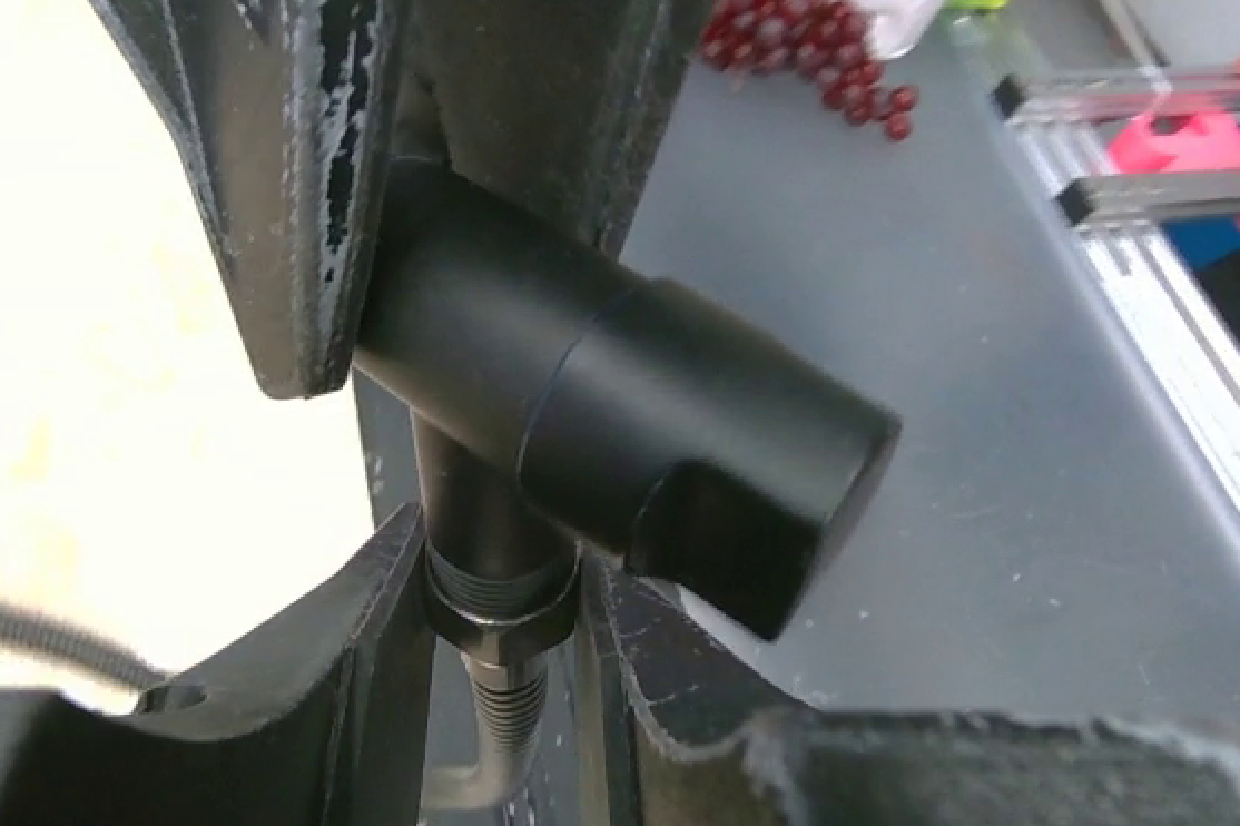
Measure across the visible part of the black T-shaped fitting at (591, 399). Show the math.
Real span: about 2.4 cm
Edge pixels: (533, 503), (658, 282)
Span in pixels = sqrt((658 - 533)^2 + (503 - 282)^2) = 254 px
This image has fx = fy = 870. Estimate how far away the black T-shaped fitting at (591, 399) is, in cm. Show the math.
Distance from the camera = focal length * real span / span in pixels = 870 * 2.4 / 254 = 8.2 cm
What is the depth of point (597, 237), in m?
0.094
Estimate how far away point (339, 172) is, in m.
0.071
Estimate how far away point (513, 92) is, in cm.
9.1
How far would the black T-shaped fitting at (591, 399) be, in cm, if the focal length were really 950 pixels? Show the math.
Distance from the camera = focal length * real span / span in pixels = 950 * 2.4 / 254 = 9.0 cm
